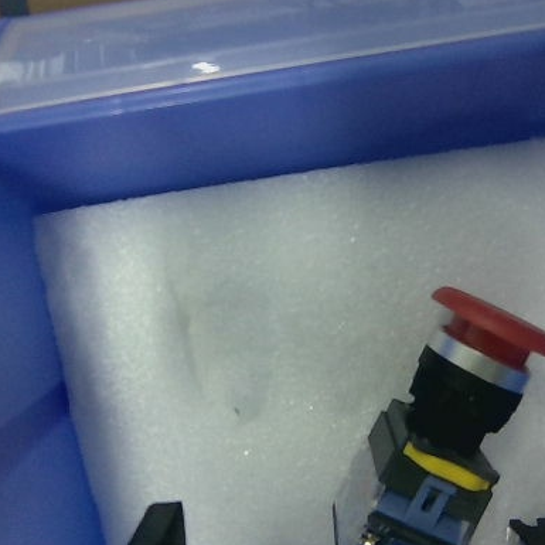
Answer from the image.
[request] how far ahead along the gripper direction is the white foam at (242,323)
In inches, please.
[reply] 1.8 in
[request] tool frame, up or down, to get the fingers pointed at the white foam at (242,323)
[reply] up
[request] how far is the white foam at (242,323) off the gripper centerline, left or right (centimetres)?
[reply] left: 3.9 cm
